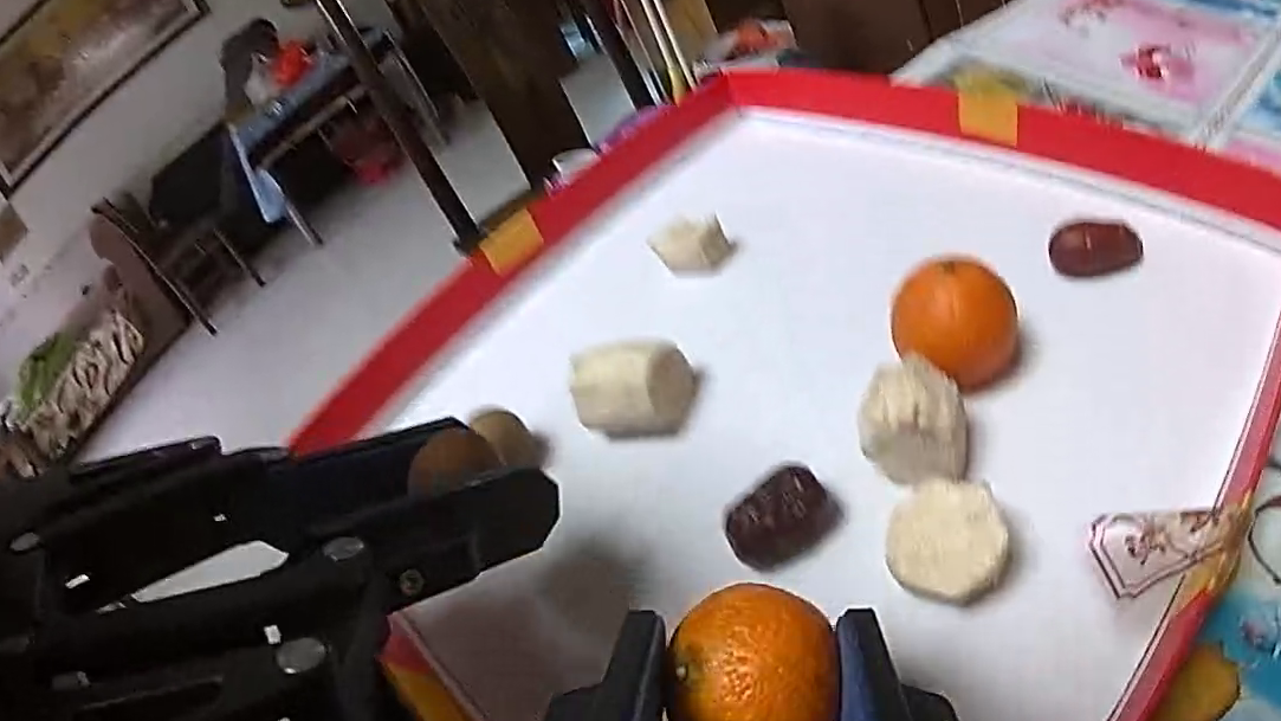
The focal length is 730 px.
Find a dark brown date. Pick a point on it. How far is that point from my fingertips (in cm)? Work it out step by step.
Where the fingertips would meet: pixel (749, 651), depth ~ 12.9 cm
Dark brown date: pixel (788, 510), depth ~ 16.5 cm
Forward = object depth - fingertip depth = 16.5 - 12.9 = 3.6 cm
Right of the fingertips ~ 0.9 cm
Down from the fingertips ~ -2.3 cm
Distance = sqrt(forward**2 + right**2 + down**2) = sqrt(3.6**2 + 0.9**2 + (-2.3)**2) = 4.4 cm
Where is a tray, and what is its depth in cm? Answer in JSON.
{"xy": [1143, 393], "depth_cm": 17.0}
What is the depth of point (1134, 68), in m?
0.288
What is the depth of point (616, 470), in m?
0.206
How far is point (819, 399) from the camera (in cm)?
20.0
